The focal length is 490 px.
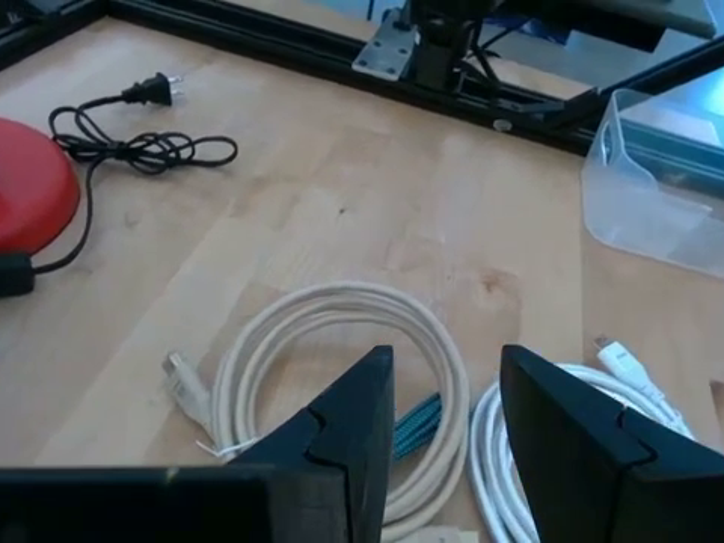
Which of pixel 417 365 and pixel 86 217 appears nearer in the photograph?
pixel 417 365

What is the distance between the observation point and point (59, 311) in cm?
30.4

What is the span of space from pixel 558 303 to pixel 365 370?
305mm

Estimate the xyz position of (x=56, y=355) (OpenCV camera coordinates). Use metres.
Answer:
(-0.171, 0.047, 0.286)

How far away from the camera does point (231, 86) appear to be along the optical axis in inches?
19.37

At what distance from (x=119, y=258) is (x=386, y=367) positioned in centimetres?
29.5

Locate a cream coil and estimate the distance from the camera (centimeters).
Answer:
(329, 362), 30.2 centimeters

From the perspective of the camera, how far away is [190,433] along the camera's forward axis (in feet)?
0.869

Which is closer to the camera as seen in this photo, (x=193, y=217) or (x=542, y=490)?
(x=542, y=490)

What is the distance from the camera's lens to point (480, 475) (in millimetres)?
257

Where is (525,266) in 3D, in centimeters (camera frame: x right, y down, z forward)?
(13.0, -0.4, 37.9)

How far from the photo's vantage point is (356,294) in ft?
0.909

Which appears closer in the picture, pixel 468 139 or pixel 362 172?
pixel 362 172

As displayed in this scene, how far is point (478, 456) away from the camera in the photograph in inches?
10.41

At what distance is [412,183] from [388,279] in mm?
116

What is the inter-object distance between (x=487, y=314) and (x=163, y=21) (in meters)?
0.469

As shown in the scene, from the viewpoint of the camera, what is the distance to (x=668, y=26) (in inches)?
26.01

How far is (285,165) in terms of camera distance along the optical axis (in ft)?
1.387

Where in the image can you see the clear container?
[714, 189]
